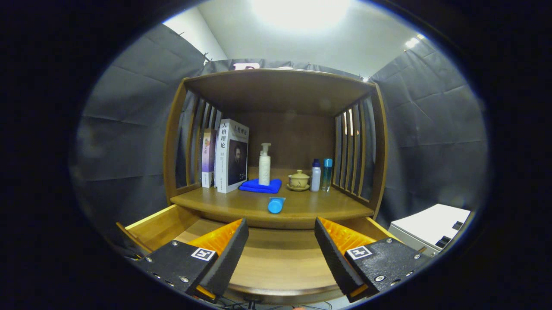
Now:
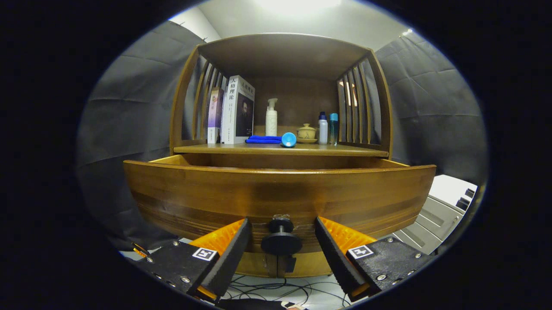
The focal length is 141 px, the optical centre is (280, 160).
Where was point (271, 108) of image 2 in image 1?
[264, 153]
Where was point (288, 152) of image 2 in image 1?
[276, 220]
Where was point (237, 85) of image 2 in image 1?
[228, 131]
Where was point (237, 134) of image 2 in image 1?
[229, 183]
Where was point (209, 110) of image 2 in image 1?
[202, 154]
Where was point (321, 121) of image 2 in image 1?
[315, 169]
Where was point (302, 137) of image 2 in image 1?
[294, 185]
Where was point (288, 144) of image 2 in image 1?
[275, 210]
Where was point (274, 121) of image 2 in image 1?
[267, 168]
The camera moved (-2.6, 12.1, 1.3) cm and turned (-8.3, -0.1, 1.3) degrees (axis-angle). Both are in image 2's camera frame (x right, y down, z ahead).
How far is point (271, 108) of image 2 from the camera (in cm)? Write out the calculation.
Match in image 1: (264, 153)
Lens distortion: too large to triangulate
Estimated depth ≈ 51.8 cm
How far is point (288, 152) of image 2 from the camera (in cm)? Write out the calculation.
Match in image 1: (276, 220)
Lens distortion: too large to triangulate
Estimated depth ≈ 27.7 cm
